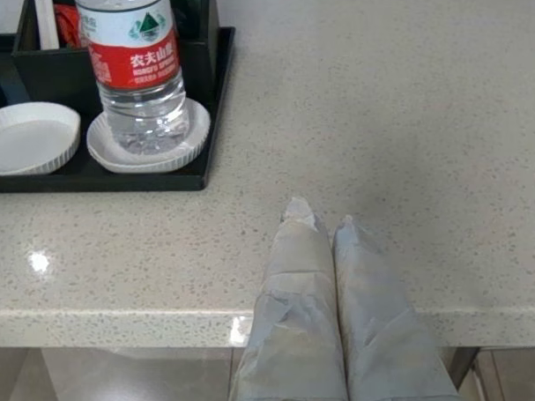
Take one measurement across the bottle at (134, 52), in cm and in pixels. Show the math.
True size ≈ 5.5 cm
Edge pixels: (91, 59), (176, 46)
Size in pixels = √((176 − 91)² + (59 − 46)²) = 86 px
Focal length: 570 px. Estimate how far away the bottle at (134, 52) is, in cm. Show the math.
Distance from the camera = focal length × true size ÷ size in pixels = 570 × 5.5 ÷ 86 = 36.5 cm
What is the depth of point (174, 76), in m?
0.384
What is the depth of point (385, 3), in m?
0.536
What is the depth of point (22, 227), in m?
0.359
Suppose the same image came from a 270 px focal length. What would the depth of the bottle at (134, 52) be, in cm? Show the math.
Distance from the camera = focal length × true size ÷ size in pixels = 270 × 5.5 ÷ 86 = 17.3 cm
